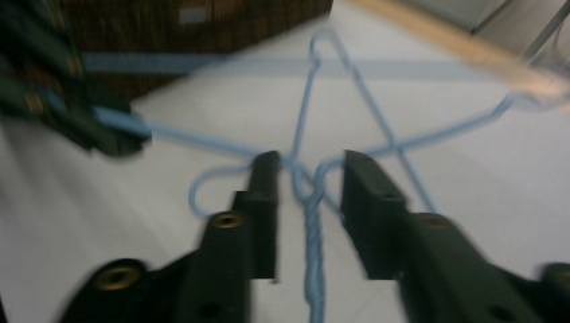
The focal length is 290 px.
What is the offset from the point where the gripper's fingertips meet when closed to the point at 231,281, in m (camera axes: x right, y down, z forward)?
(-0.018, 0.015, -0.059)

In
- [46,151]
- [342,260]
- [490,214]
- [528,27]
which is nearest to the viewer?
[342,260]

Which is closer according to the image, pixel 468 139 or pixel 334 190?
pixel 334 190

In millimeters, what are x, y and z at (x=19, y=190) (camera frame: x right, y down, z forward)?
(-224, 25, 246)

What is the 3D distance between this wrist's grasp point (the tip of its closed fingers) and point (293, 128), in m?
0.19

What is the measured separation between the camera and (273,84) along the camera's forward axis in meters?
0.33

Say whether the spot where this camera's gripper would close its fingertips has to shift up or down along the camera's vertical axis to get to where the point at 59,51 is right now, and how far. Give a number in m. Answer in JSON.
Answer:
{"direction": "up", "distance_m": 0.061}

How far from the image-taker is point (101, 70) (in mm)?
267

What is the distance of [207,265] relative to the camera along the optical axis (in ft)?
0.19

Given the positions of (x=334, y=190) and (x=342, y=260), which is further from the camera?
(x=334, y=190)

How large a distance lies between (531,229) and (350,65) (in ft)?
0.80

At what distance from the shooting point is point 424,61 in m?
0.36

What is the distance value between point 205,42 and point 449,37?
0.35 m

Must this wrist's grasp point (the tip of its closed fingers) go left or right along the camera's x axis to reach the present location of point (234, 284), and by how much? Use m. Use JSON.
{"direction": "left", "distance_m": 0.018}

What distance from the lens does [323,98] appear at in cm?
32.1

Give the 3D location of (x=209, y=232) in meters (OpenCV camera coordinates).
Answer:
(-0.017, 0.016, 0.066)

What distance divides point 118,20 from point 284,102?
0.548 feet

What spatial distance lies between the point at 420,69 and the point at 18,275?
1.412 feet

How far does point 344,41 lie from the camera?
1.258ft

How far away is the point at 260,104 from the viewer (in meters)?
0.31

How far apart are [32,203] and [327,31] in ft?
1.22

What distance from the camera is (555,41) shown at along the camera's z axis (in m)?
1.39

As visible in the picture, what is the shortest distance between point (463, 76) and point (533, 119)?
0.09m

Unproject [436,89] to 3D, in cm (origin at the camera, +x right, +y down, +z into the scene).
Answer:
(17.5, -8.2, 33.5)

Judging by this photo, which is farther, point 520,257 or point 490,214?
point 490,214

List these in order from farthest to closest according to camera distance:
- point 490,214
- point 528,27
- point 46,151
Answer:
point 528,27 → point 46,151 → point 490,214

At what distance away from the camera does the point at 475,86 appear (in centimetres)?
33.9
